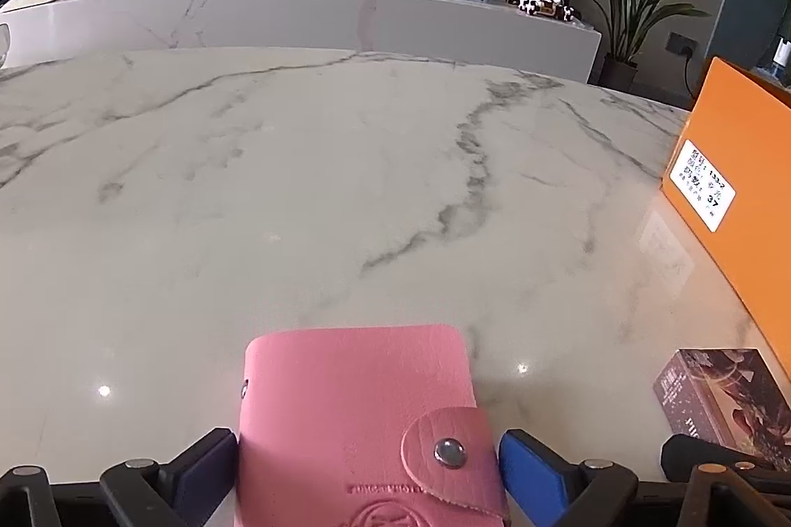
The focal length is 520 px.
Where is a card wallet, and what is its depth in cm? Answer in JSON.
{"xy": [347, 493], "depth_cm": 12.4}
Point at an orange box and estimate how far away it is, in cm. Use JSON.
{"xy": [778, 200], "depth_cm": 22.5}
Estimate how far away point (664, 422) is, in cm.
19.0
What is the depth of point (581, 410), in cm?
19.0
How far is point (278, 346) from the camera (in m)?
0.154
